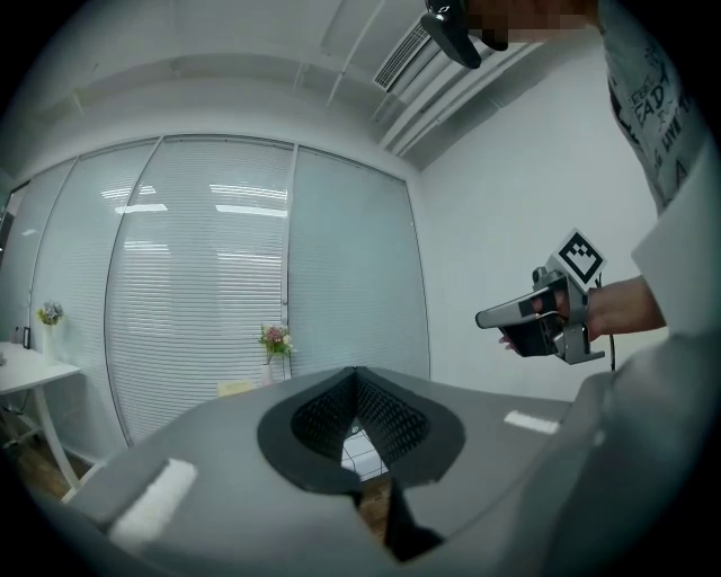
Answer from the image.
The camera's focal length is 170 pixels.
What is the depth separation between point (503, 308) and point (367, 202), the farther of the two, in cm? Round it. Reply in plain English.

Point (367, 202) is 112 cm farther back.

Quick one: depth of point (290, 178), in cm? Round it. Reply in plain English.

It's about 102 cm away.

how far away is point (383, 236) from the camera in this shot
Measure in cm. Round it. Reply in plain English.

Around 131 cm.

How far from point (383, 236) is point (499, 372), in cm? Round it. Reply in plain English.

Around 138 cm.

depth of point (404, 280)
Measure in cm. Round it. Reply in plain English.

That's 132 cm.

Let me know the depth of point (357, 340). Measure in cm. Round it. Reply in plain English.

The camera is 105 cm from point (357, 340).

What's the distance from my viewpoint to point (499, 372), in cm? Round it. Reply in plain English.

Looks like 97 cm.

